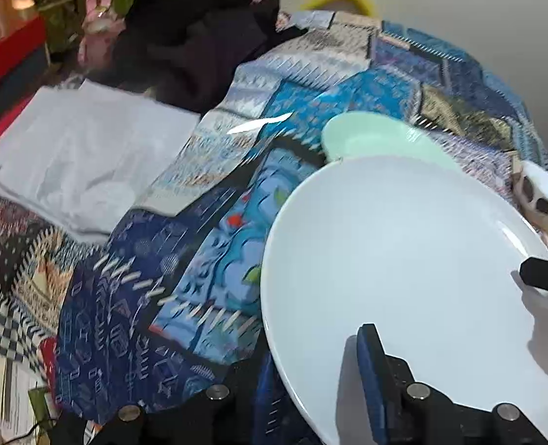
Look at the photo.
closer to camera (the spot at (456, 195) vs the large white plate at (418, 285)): the large white plate at (418, 285)
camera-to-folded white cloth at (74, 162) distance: 0.41 m
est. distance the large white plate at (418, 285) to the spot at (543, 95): 2.00 m
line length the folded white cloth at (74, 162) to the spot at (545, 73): 2.09 m
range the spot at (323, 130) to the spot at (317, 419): 0.28 m
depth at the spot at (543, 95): 1.15 m
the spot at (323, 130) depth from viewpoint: 0.30 m
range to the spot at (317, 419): 0.09 m
